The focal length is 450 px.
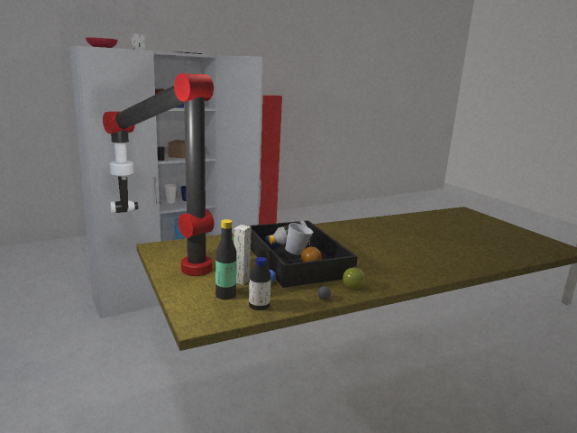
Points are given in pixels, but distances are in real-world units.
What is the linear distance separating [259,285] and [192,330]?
21.3 cm

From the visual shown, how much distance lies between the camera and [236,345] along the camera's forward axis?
2537 millimetres

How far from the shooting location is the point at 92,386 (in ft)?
7.09

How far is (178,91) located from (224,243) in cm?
45.6

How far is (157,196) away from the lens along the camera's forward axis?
8.852 ft

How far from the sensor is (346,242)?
1808 millimetres

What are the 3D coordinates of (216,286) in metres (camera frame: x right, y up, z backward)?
(-0.209, -0.203, -1.311)

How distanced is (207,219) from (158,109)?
381 mm

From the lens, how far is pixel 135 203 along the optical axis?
175.0cm

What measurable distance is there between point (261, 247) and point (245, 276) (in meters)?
0.18

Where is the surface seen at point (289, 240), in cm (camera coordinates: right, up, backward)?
(0.5, -8.1, -152.2)

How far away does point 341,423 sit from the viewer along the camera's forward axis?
201.6 centimetres

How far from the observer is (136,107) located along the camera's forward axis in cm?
149.0

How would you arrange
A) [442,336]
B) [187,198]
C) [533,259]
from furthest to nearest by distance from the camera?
[442,336] → [533,259] → [187,198]

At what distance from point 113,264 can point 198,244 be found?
146.8 cm

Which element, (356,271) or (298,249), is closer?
(356,271)

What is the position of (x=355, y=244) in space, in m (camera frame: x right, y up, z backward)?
(0.266, -0.113, -1.785)

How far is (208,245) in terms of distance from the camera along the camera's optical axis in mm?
1697

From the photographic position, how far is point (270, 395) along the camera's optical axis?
7.105ft

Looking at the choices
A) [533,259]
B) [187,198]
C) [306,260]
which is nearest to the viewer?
[187,198]

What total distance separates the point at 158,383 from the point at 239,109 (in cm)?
154.0
